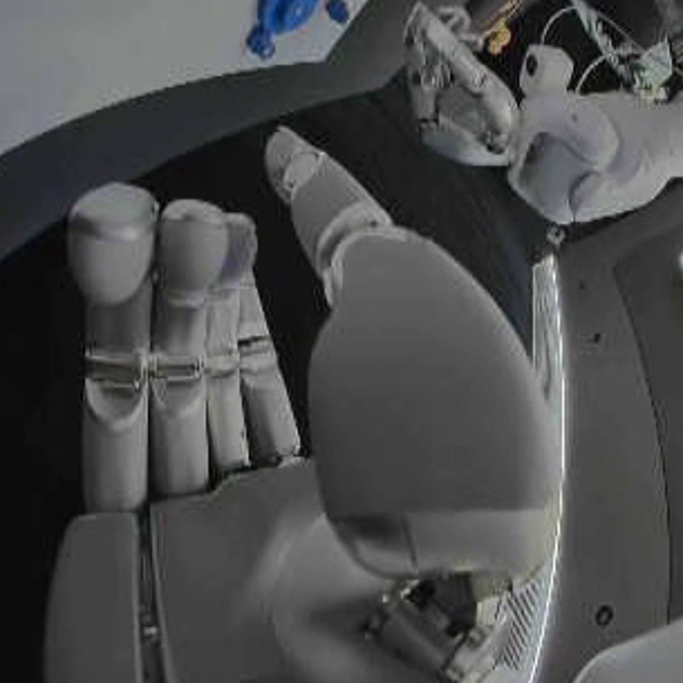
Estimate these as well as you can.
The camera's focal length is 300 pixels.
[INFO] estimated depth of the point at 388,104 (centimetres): 130.3
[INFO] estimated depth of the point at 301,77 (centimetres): 33.8
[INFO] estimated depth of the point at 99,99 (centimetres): 12.7
